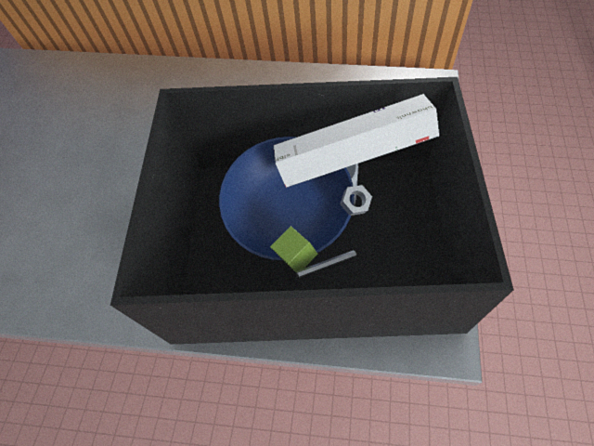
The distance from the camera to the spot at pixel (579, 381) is 1.140 meters.
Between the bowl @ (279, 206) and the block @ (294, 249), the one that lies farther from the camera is the bowl.
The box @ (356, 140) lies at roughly 0.489 meters from the camera.
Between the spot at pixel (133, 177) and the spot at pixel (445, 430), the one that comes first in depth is the spot at pixel (133, 177).
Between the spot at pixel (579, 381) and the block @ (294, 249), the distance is 1.149 meters.
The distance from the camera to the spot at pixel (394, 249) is 0.606 meters.
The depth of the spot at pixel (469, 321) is 0.490 meters.
